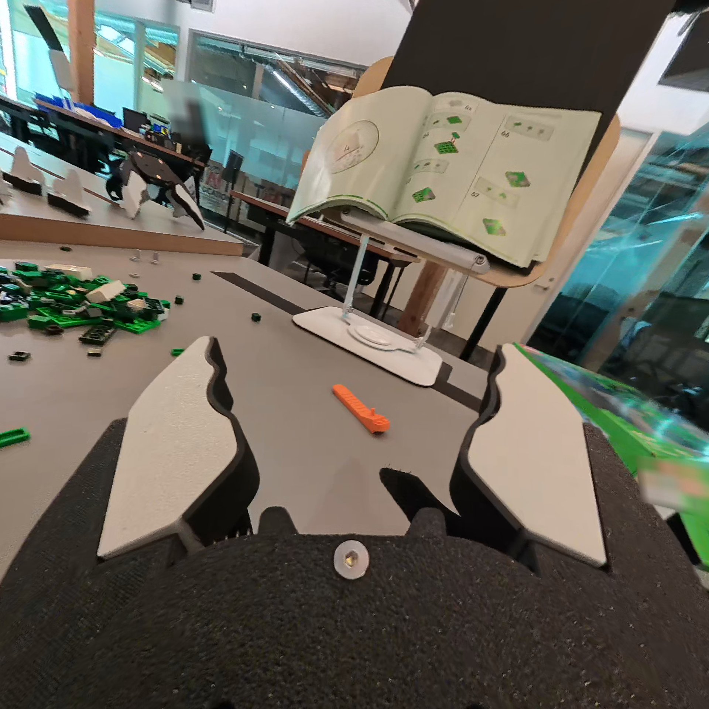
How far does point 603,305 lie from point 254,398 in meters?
4.050

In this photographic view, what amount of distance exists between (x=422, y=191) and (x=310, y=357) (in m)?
0.243

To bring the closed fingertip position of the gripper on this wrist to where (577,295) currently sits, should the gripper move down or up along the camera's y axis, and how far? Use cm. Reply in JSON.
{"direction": "up", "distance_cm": 62.8}

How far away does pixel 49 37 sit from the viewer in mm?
2213

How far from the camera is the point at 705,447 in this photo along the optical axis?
30.3cm

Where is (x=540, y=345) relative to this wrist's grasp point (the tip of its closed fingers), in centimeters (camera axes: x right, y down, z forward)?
(218.0, -9.6, 334.5)

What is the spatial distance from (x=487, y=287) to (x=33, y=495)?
3.898 meters

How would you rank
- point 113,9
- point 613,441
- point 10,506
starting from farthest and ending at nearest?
point 113,9 > point 613,441 > point 10,506

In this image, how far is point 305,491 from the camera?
0.615 feet

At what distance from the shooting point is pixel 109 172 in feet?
11.328

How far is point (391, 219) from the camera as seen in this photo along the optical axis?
0.395 metres

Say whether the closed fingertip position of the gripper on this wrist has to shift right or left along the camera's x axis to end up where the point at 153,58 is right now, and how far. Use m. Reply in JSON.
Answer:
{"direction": "left", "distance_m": 3.170}

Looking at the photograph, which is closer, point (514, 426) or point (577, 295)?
point (514, 426)

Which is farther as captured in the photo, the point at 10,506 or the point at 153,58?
the point at 153,58

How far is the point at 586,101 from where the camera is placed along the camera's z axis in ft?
1.132

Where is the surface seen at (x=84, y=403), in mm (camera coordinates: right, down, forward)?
(-172, 31, 189)

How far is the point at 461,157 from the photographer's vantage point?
35.9 centimetres

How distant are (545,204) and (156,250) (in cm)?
59.0

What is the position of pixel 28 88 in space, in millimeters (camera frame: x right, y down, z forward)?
(-5215, -4253, 4755)

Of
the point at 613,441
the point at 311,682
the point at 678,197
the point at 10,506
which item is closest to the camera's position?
the point at 311,682

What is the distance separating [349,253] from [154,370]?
1.655 metres

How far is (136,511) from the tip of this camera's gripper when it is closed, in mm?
103

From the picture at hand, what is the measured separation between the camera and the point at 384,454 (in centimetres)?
24.6

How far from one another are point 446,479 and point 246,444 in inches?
8.40

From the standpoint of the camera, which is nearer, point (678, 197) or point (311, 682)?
point (311, 682)

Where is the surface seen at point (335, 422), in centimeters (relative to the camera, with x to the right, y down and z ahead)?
(-1.7, 6.0, 26.0)

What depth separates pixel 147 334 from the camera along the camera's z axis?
11.05 inches
